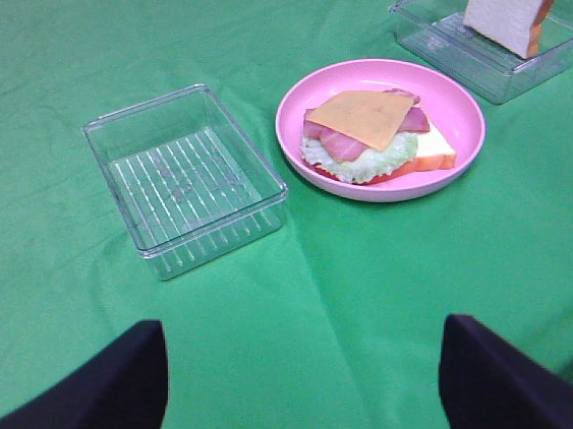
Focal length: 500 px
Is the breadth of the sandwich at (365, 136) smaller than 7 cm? Nope
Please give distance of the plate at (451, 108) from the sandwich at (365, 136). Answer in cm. The Euclidean distance from the plate at (451, 108) to the sandwich at (365, 136) measures 12.6 cm.
